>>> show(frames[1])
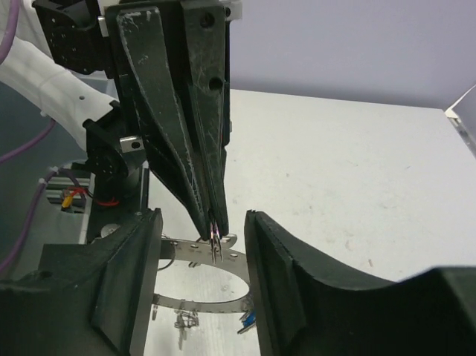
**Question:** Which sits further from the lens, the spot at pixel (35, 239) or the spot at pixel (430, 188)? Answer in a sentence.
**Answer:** Of the spot at pixel (430, 188) and the spot at pixel (35, 239), the camera is farther from the spot at pixel (430, 188).

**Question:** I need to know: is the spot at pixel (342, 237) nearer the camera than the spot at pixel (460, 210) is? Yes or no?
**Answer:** Yes

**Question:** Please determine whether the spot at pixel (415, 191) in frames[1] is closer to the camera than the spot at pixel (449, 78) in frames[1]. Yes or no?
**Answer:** Yes

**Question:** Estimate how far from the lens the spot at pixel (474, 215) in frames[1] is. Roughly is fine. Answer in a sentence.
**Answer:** Along the camera's viewing axis, the spot at pixel (474, 215) in frames[1] is 65 cm out.

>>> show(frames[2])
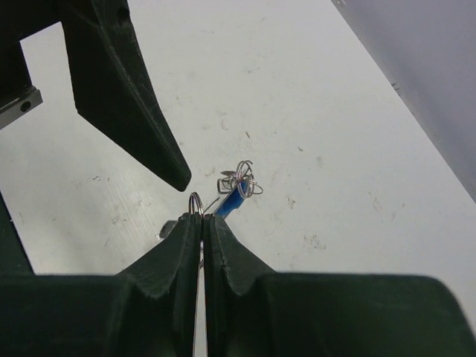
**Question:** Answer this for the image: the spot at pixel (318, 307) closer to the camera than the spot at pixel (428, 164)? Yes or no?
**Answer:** Yes

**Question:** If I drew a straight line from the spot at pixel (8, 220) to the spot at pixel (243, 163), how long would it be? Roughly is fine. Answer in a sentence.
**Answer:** A string stretched from the spot at pixel (8, 220) to the spot at pixel (243, 163) would measure 32 cm.

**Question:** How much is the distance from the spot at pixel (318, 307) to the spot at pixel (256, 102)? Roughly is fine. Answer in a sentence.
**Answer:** Going straight from the spot at pixel (318, 307) to the spot at pixel (256, 102) covers 53 cm.

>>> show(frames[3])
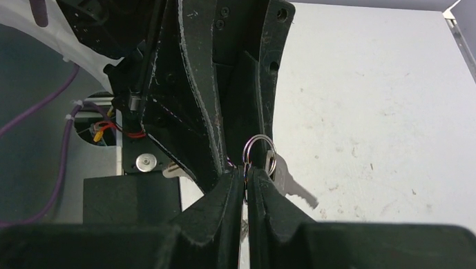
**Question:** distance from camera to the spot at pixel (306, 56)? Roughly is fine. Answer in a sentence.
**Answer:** Relative to the camera, the spot at pixel (306, 56) sits at a depth of 61 cm.

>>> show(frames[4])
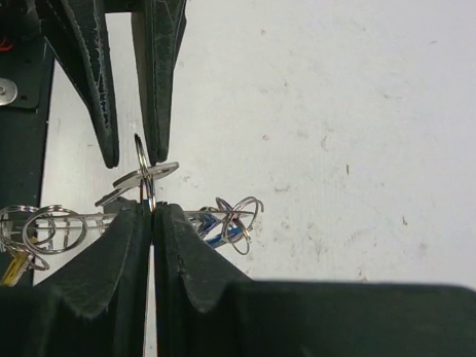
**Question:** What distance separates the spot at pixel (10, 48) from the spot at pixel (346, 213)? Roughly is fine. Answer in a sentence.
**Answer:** The actual distance between the spot at pixel (10, 48) and the spot at pixel (346, 213) is close to 41 cm.

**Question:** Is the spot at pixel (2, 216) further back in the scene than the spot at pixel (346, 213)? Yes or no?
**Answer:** No

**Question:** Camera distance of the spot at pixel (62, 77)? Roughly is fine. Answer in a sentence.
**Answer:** The spot at pixel (62, 77) appears at a camera distance of 43 cm.

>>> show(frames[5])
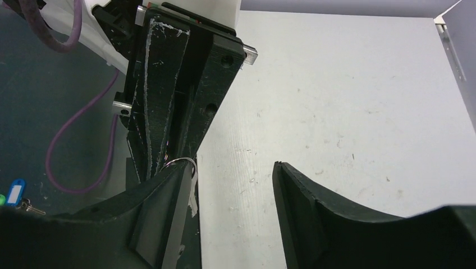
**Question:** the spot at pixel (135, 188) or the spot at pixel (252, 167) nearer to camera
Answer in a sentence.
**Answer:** Of the spot at pixel (135, 188) and the spot at pixel (252, 167), nearest the camera position is the spot at pixel (135, 188).

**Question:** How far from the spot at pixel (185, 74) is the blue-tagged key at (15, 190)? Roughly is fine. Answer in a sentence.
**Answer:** Going straight from the blue-tagged key at (15, 190) to the spot at pixel (185, 74) covers 47 cm.

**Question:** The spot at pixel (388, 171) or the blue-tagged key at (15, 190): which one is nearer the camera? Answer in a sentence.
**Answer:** Looking at the spot at pixel (388, 171) and the blue-tagged key at (15, 190), the camera sits closer to the blue-tagged key at (15, 190).

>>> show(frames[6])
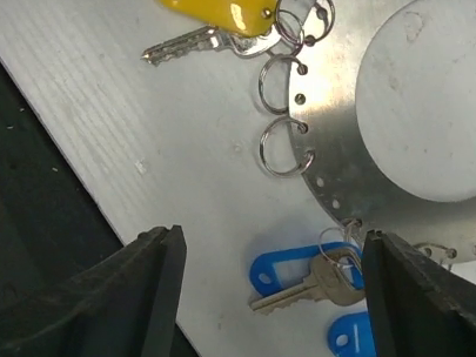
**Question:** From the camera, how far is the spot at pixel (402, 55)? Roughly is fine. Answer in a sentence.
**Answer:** Measured from the camera, the spot at pixel (402, 55) is 20 cm away.

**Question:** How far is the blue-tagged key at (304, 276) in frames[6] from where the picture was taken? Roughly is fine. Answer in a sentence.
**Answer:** The blue-tagged key at (304, 276) in frames[6] is at a depth of 21 cm.

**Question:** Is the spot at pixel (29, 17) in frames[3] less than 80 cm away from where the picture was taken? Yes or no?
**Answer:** Yes

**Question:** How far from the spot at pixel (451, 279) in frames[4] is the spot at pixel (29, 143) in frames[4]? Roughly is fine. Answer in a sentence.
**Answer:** The spot at pixel (29, 143) in frames[4] and the spot at pixel (451, 279) in frames[4] are 51 cm apart.

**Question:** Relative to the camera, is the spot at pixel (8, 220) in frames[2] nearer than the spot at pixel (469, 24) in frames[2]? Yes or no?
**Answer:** Yes

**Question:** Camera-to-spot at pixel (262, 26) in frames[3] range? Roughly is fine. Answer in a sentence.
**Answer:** The depth of the spot at pixel (262, 26) in frames[3] is 17 cm.

